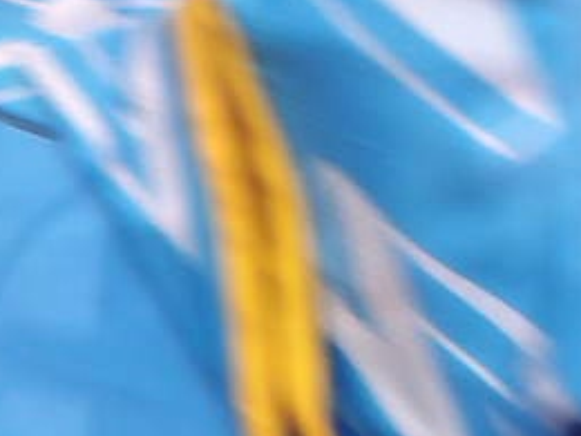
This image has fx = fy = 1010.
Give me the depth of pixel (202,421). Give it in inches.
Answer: Approximately 10.8 inches.
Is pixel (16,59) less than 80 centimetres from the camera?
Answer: Yes.
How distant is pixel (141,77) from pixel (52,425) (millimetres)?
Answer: Approximately 101 millimetres.
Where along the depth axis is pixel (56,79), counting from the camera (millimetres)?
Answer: Approximately 307 millimetres.
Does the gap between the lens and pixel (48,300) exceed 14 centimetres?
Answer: Yes.
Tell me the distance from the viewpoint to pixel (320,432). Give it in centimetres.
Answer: Approximately 25.6 centimetres.
